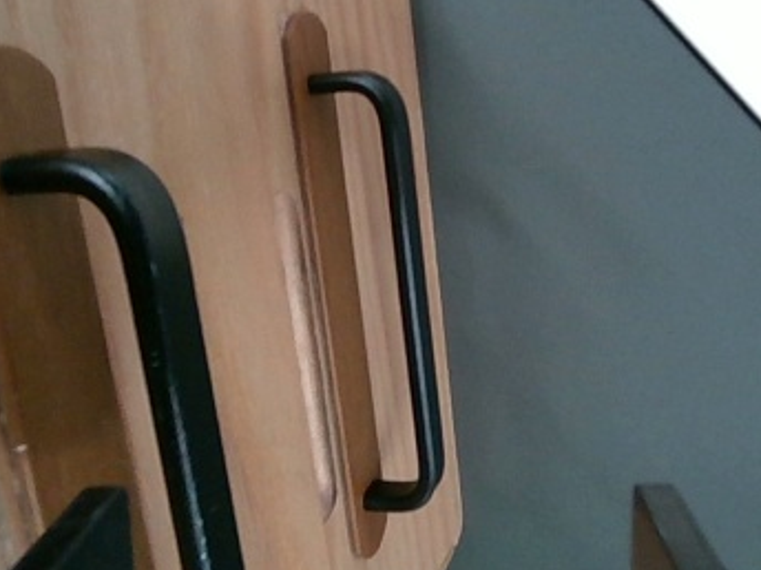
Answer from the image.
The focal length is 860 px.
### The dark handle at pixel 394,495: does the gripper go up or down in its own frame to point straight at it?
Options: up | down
down

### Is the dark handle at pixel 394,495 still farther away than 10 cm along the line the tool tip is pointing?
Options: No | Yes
Yes

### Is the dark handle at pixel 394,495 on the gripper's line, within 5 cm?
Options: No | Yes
No

